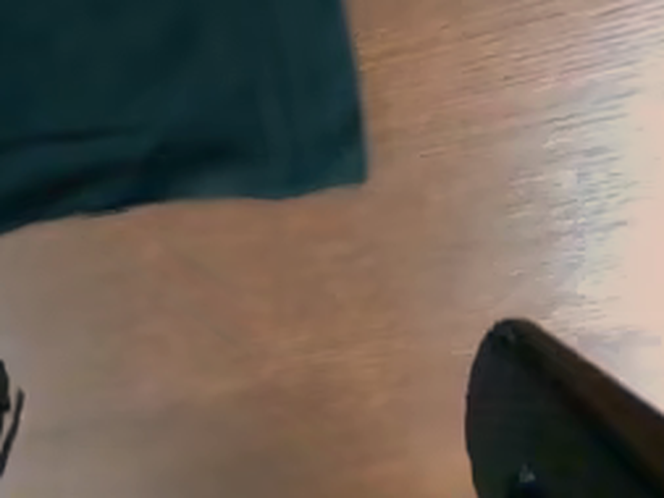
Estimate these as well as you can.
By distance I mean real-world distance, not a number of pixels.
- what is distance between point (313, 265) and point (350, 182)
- Point (313, 265) and point (350, 182) sit about 3.4 cm from each other.
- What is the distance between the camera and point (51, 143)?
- Point (51, 143) lies at roughly 26.7 cm from the camera.
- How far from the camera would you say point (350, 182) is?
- Point (350, 182) sits 27.6 cm from the camera.
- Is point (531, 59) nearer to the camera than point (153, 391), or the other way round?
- Looking at point (153, 391) and point (531, 59), what sits nearer the lens is point (531, 59).
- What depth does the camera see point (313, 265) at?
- The depth of point (313, 265) is 29.1 cm.
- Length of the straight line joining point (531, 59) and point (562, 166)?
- Point (562, 166) lies at a distance from point (531, 59) of about 3.7 cm.
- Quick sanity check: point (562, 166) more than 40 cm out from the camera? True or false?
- False
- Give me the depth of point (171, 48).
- From the lens, point (171, 48) is about 25.3 cm away.
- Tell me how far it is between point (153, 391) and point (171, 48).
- The estimated distance from point (171, 48) to point (153, 391) is 13.3 cm.
